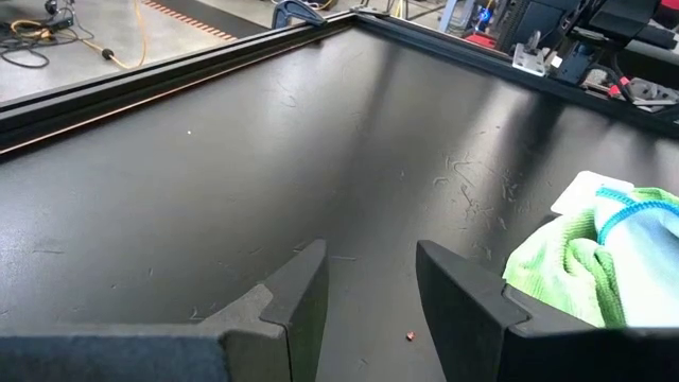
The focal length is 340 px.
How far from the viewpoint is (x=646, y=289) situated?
17.7cm

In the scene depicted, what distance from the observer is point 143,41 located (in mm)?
2338

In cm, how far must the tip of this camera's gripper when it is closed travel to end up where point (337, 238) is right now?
10.2

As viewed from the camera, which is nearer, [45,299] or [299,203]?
[45,299]

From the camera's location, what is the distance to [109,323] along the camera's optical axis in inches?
5.79

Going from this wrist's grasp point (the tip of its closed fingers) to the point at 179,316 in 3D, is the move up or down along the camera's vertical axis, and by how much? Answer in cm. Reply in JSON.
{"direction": "down", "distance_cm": 3.7}

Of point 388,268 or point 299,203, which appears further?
point 299,203

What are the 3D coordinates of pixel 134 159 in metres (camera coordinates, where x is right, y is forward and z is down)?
(-0.140, 0.229, -0.023)

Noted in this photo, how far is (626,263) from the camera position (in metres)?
0.191

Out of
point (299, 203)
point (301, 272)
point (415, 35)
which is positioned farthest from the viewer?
point (415, 35)

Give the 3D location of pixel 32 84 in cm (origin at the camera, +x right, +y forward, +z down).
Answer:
(-155.1, 170.1, -55.2)

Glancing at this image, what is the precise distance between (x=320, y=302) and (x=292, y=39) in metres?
0.448

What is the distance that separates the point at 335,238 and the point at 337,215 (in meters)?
0.020

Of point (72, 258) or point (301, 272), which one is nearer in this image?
point (301, 272)

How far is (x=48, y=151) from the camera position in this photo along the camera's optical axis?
0.718ft

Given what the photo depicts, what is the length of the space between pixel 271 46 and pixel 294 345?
429 millimetres

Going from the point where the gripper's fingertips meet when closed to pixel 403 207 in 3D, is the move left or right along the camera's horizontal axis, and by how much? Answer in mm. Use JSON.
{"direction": "right", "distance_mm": 33}

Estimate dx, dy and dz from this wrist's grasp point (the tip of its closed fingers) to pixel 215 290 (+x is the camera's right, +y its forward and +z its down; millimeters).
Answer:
(-73, 59, 28)

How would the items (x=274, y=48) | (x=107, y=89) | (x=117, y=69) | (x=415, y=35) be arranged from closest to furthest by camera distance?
(x=107, y=89)
(x=274, y=48)
(x=415, y=35)
(x=117, y=69)

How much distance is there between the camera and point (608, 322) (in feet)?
0.575

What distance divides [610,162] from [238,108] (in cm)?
39.9

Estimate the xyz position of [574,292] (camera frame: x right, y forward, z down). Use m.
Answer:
(0.122, 0.179, 0.051)

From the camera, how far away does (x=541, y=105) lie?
0.473 meters

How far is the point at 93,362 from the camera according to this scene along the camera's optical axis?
1.43 inches

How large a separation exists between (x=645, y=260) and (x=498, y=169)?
0.140 meters

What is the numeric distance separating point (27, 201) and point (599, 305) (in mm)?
315

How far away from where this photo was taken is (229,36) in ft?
8.894
